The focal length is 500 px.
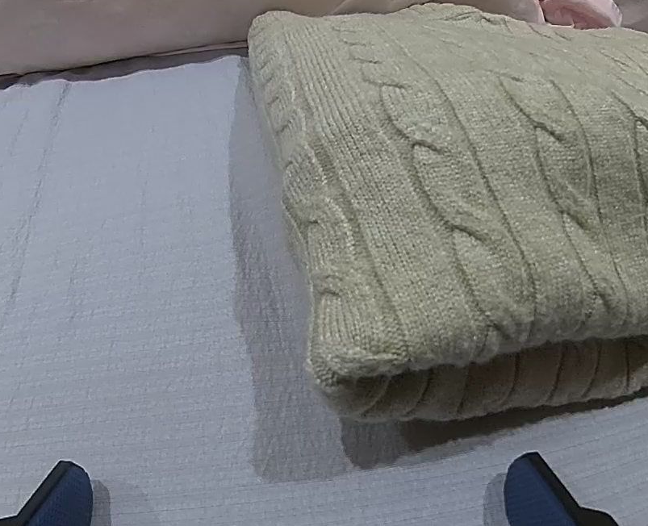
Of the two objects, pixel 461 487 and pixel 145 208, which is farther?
pixel 145 208

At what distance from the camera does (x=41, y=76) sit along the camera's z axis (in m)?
0.248

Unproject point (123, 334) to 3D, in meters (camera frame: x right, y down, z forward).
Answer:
(-0.052, 0.018, 0.122)

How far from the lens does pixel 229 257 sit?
14.2cm

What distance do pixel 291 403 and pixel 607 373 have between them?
0.264 feet

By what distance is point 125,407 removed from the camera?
0.360 feet

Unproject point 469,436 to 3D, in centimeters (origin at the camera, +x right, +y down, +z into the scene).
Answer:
(3.4, 3.9, 10.7)

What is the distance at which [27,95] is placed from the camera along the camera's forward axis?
23.1cm

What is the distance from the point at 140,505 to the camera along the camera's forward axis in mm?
93

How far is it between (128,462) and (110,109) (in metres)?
0.169

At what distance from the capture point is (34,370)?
11.5cm

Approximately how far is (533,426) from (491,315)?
0.041 metres

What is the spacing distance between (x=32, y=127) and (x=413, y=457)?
0.218 metres

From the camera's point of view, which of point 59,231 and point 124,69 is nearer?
point 59,231

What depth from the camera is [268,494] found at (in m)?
0.095

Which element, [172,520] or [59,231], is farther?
[59,231]

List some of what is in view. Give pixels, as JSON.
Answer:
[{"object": "beige cable-knit sweater", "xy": [552, 202]}]

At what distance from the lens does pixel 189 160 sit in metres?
0.177
